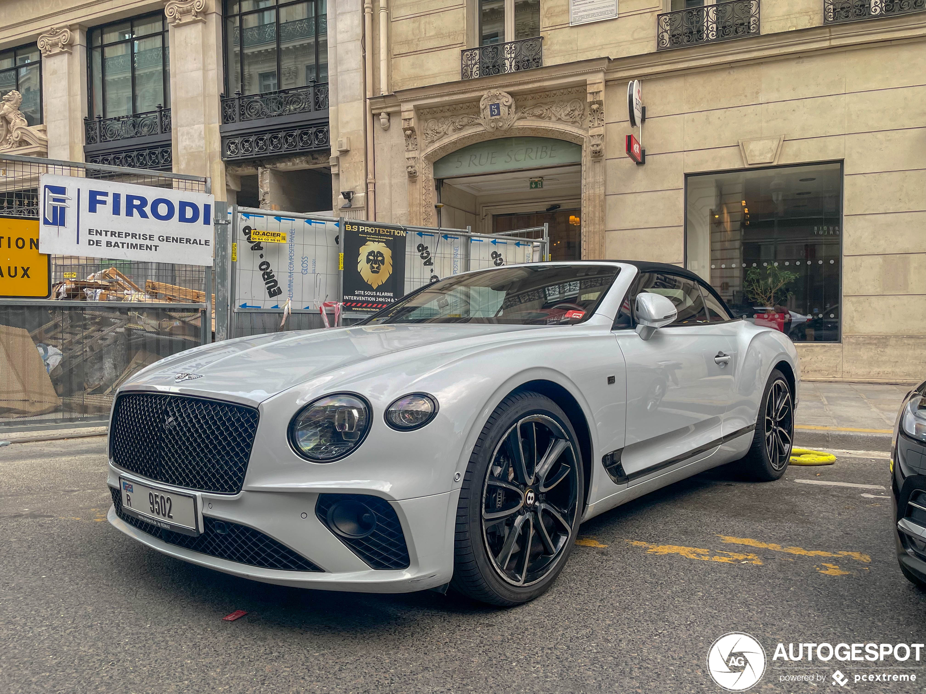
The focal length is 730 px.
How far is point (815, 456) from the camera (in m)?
5.516
